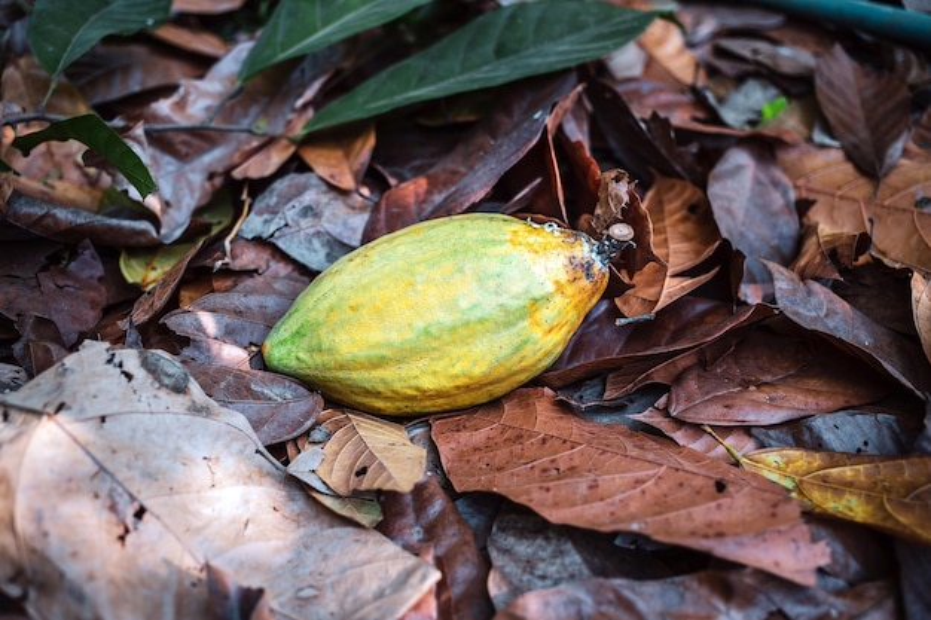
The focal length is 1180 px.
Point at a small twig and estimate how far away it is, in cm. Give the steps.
Pixel: (211, 128)
Edge pixels: (145, 127), (286, 136)
Size in the image = sqrt((286 - 145)^2 + (136 - 127)^2) = 141 px
Physical size: about 8.3 cm
Depth = focal length * physical size / size in the image = 1180 * 8.3 / 141 = 69.5 cm
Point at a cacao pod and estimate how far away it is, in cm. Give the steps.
Pixel: (440, 312)
Edge pixels: (265, 360), (607, 268)
Size in the image = sqrt((607 - 265)^2 + (360 - 268)^2) = 354 px
Physical size: about 16.7 cm
Depth = focal length * physical size / size in the image = 1180 * 16.7 / 354 = 55.7 cm
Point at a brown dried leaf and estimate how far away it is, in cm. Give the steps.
Pixel: (622, 482)
Edge pixels: (432, 422), (827, 553)
Size in the image = sqrt((827 - 432)^2 + (553 - 422)^2) = 416 px
Physical size: about 18.0 cm
Depth = focal length * physical size / size in the image = 1180 * 18.0 / 416 = 51.1 cm
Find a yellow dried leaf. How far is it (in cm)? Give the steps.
Pixel: (855, 486)
Edge pixels: (741, 457), (930, 506)
Size in the image = sqrt((930 - 741)^2 + (506 - 457)^2) = 195 px
Physical size: about 8.6 cm
Depth = focal length * physical size / size in the image = 1180 * 8.6 / 195 = 52.0 cm
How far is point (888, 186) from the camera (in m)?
0.67
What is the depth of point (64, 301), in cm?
61.8
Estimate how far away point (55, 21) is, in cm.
68.2
